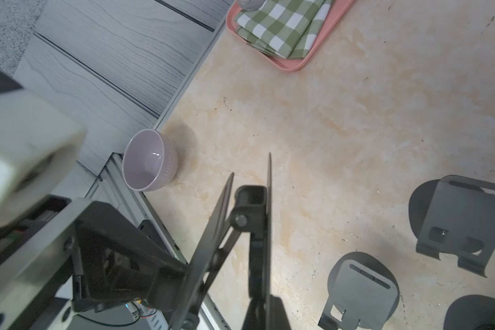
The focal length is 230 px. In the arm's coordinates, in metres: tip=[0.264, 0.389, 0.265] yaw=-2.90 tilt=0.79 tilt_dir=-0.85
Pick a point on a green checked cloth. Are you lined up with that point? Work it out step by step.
Green checked cloth: at (280, 29)
Where the gripper would land, going straight down: (345, 250)
Offset right in the image ≈ -0.083 m
Offset up in the image ≈ 0.343 m
Image right, in the arm's axes = (cos(yaw), sin(yaw)) = (cos(-2.90), sin(-2.90)) = (-0.971, -0.239)
Image up, in the arm's axes = (-sin(yaw), cos(yaw)) = (0.239, -0.971)
Move = offset right × image right + offset up × image up = -0.083 × (-0.971, -0.239) + 0.343 × (0.239, -0.971) = (0.163, -0.313) m
Goal = tip + move = (0.264, 0.389) + (0.163, -0.313) = (0.427, 0.076) m
Distance to move = √(0.163² + (-0.313)²) = 0.353 m
Lined up (within 0.02 m)? 0.353 ≥ 0.02, so no
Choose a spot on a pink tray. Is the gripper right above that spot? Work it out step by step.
Pink tray: at (289, 66)
Where the gripper would land, going straight down: (345, 250)
Offset right in the image ≈ -0.074 m
Offset up in the image ≈ 0.283 m
Image right, in the arm's axes = (cos(yaw), sin(yaw)) = (cos(-2.90), sin(-2.90)) = (-0.971, -0.239)
Image up, in the arm's axes = (-sin(yaw), cos(yaw)) = (0.239, -0.971)
Move = offset right × image right + offset up × image up = -0.074 × (-0.971, -0.239) + 0.283 × (0.239, -0.971) = (0.139, -0.257) m
Goal = tip + move = (0.264, 0.389) + (0.139, -0.257) = (0.403, 0.132) m
Distance to move = √(0.139² + (-0.257)²) = 0.292 m
Lined up (within 0.02 m)? 0.292 ≥ 0.02, so no
